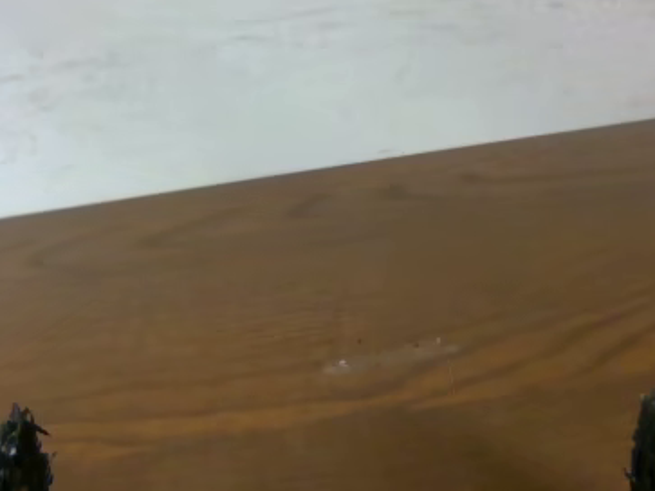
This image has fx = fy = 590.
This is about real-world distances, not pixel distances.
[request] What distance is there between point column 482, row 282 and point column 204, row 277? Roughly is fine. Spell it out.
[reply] Twenty-two centimetres
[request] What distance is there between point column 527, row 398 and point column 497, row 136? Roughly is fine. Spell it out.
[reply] Thirty-seven centimetres
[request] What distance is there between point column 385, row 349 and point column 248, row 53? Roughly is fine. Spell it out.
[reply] Thirty-three centimetres
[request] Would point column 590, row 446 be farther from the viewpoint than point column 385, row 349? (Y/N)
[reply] N
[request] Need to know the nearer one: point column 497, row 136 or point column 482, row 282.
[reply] Point column 482, row 282
